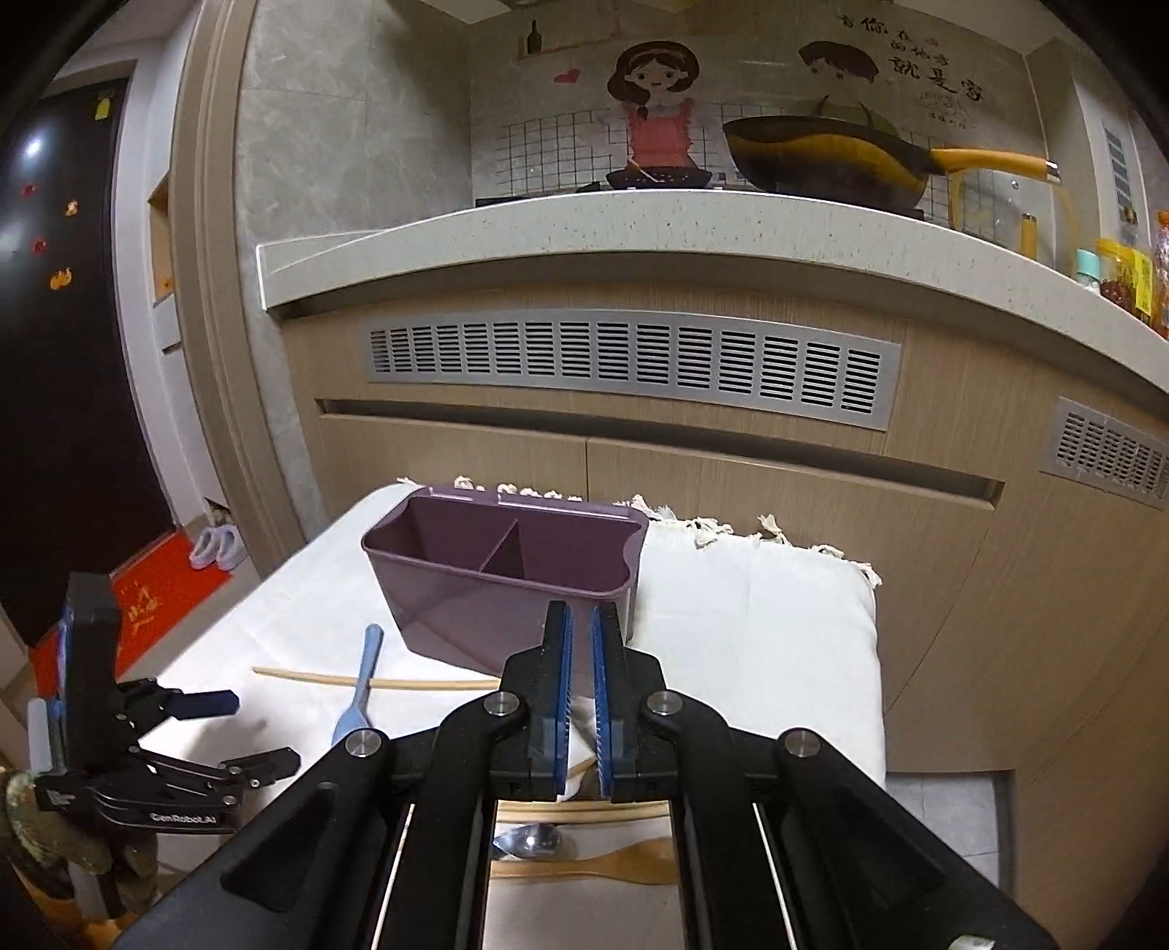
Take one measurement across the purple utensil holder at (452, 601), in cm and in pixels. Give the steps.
Real size ~ 13.4 cm
Opposite edges: (482, 672), (511, 494)
Size in pixels = sqrt((511 - 482)**2 + (672 - 494)**2) = 180 px
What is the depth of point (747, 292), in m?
0.33
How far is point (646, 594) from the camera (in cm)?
38.5
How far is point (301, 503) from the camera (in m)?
0.66
